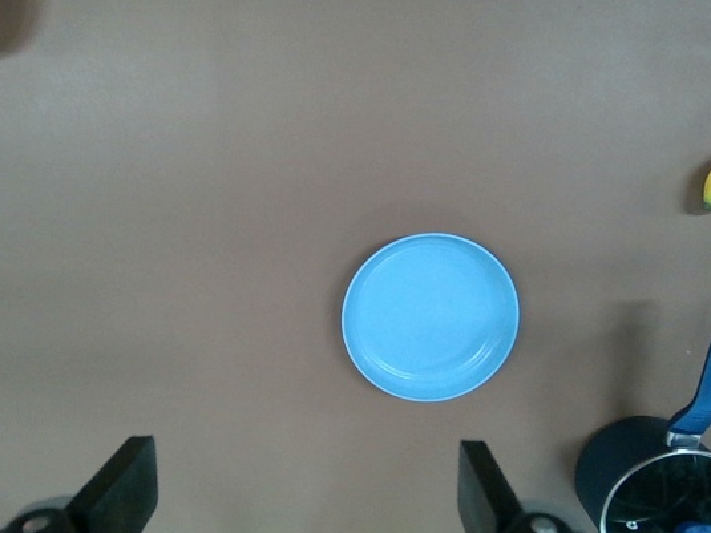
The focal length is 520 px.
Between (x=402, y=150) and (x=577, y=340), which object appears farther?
(x=577, y=340)

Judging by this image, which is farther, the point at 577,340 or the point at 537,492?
the point at 537,492

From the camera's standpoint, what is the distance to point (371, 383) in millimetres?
619

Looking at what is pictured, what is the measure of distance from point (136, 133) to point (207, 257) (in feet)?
0.504

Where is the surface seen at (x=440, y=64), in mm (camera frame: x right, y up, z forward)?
(89, 212, 540)

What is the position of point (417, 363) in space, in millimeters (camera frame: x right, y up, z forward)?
(73, -114, 606)

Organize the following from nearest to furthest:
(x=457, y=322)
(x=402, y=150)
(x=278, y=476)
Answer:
(x=402, y=150) < (x=457, y=322) < (x=278, y=476)

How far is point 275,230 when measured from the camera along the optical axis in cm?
57.5

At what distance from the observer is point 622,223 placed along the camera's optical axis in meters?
0.581

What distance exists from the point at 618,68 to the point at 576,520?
553 mm

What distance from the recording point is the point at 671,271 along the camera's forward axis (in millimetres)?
594

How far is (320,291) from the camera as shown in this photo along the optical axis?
593mm

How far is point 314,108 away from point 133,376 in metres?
0.380

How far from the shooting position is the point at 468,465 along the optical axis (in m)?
0.135

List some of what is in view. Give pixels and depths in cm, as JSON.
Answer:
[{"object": "blue plate", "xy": [432, 317], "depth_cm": 59.5}]

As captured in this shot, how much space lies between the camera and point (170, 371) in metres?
0.611

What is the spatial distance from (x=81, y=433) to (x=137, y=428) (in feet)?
0.233

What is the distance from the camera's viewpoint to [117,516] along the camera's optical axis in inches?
4.83
